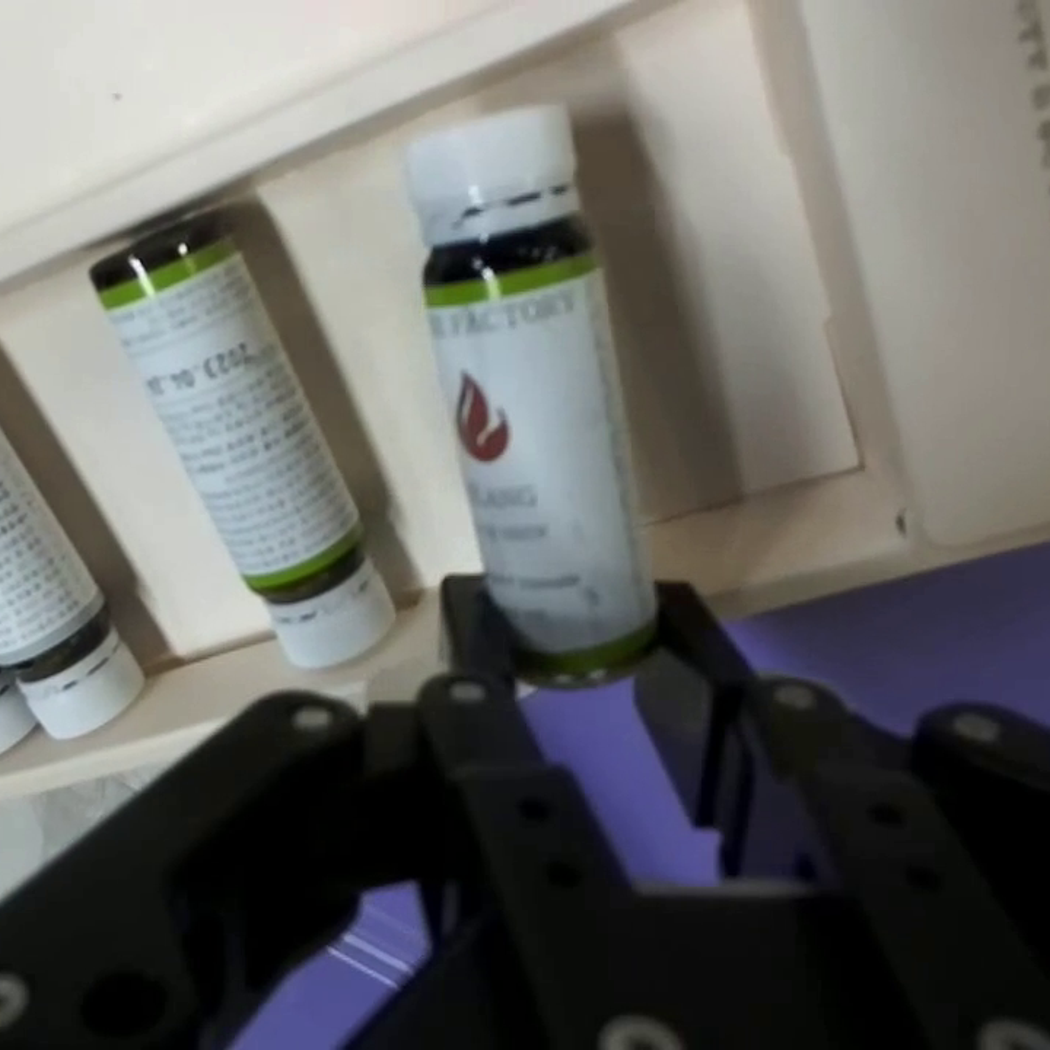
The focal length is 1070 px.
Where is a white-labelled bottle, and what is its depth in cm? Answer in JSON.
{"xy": [543, 436], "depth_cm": 14.4}
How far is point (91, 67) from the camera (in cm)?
17.3
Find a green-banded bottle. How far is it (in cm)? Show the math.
Pixel: (236, 417)
Opposite edges: (151, 235), (345, 661)
Apparent size = √((345 - 151)² + (661 - 235)²) = 468 px
Actual size ≈ 7.8 cm
Depth = focal length × actual size / apparent size = 1070 × 7.8 / 468 = 17.8 cm
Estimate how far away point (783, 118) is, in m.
0.158
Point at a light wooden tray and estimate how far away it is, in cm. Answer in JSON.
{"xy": [988, 277], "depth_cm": 14.1}
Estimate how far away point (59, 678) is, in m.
0.203
